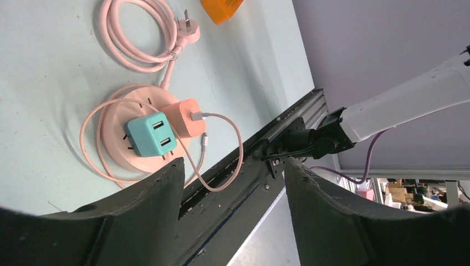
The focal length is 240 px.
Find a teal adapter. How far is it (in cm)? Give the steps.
Location: (147, 129)
Endpoints: (144, 116), (156, 156)
Size in pixels = √((156 - 144)² + (156 - 116)²) = 42 px
Actual size ≈ 4.0 cm
Depth = focal length × actual size / size in pixels = 240 × 4.0 / 42 = 22.9 cm
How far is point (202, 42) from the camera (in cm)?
39.0
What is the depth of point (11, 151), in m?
0.204
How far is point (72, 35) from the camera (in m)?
0.247
